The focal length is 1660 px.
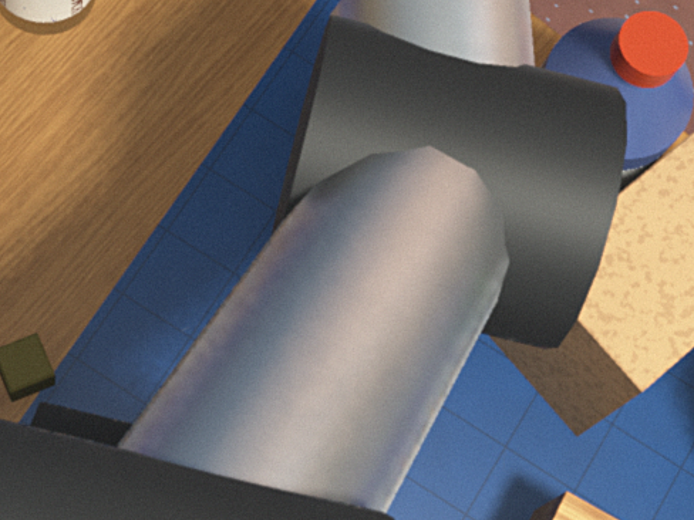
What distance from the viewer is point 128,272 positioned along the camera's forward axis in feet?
2.61

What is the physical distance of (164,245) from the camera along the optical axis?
0.80m

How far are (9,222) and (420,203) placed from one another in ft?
1.01

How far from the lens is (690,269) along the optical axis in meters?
0.73

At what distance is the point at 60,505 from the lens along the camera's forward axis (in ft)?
1.34

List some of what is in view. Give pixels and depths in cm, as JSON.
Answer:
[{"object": "block", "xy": [24, 367], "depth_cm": 75.1}, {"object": "box", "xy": [673, 269], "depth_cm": 73.2}]

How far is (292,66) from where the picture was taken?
84.1 centimetres

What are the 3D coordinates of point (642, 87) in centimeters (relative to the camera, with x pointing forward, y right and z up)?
(71.0, 12.5, 7.4)

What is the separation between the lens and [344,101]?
572mm

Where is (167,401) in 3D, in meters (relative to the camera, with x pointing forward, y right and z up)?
(0.476, -0.052, -0.041)

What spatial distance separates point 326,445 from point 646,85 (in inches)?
11.96

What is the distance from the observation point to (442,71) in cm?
58.8

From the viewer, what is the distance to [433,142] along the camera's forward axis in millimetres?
573
